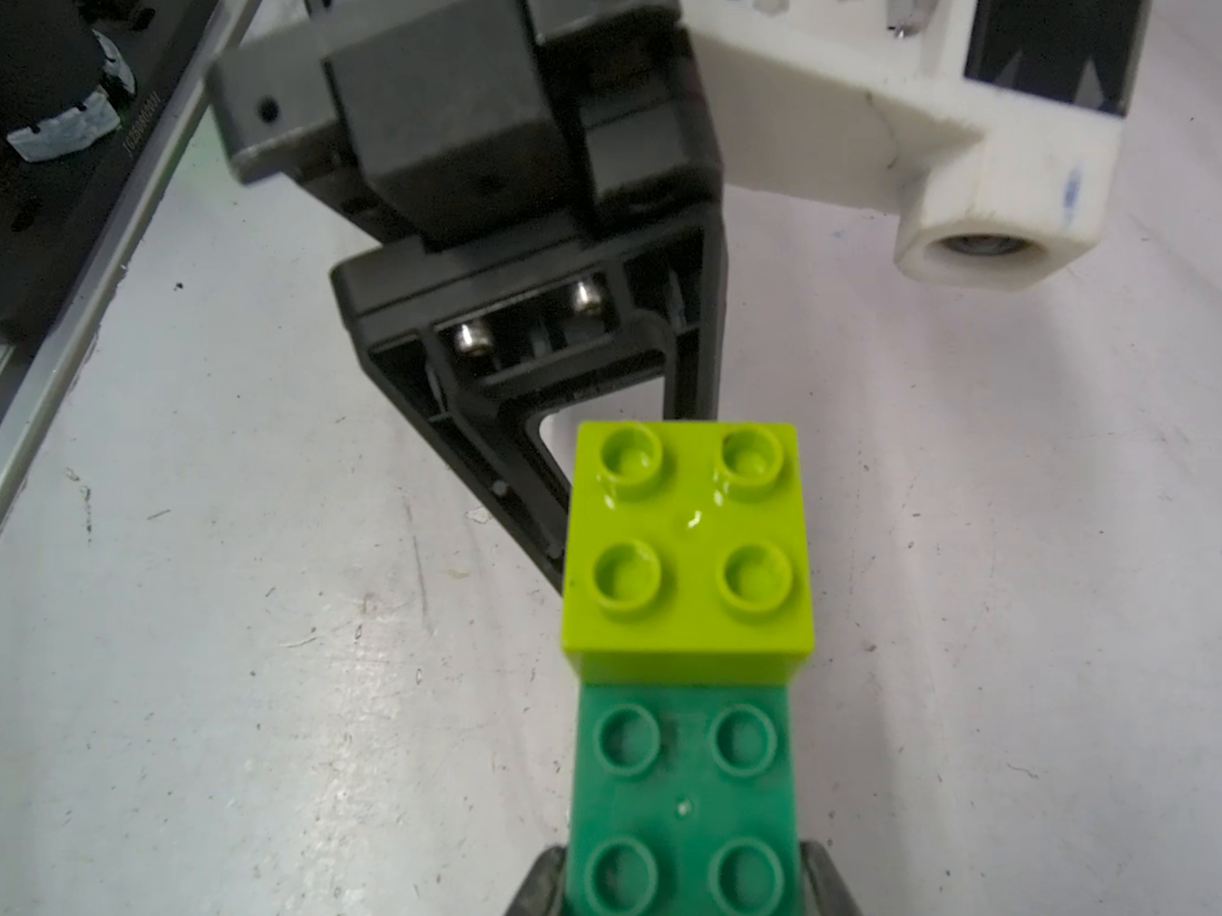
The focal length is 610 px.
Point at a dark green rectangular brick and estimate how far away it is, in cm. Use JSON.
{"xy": [680, 754], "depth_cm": 8.3}
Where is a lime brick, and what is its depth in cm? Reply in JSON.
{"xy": [687, 565], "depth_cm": 8.1}
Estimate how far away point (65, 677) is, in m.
0.155
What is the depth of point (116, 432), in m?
0.183
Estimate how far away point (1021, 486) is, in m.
0.205
